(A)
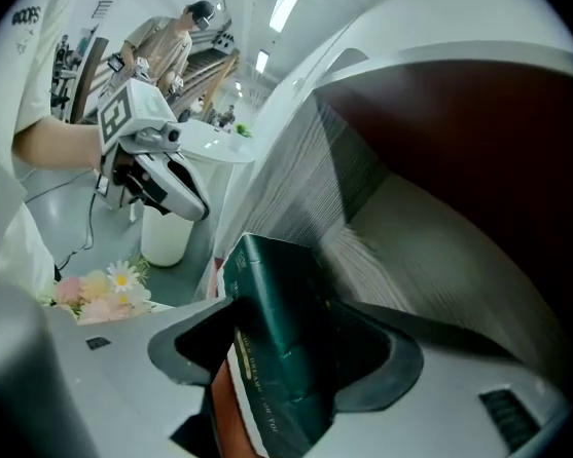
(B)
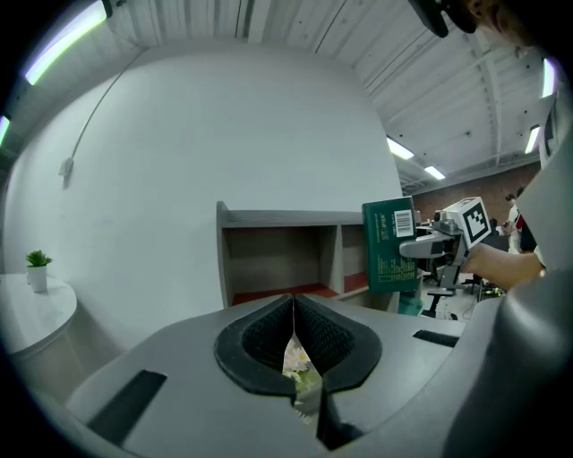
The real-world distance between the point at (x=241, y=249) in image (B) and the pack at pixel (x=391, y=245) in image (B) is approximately 15.4 inches.
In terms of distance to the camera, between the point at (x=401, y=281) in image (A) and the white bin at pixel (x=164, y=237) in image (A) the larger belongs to the white bin at pixel (x=164, y=237) in image (A).
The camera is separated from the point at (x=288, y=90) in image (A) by 47.4 inches.
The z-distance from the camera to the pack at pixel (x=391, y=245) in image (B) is 7.5 inches.
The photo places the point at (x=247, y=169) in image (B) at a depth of 17.7 inches.
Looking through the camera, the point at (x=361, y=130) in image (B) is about 25.8 inches away.
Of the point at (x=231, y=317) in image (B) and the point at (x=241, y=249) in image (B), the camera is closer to the point at (x=231, y=317) in image (B).
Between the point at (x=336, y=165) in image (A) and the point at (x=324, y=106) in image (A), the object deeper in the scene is the point at (x=336, y=165) in image (A).
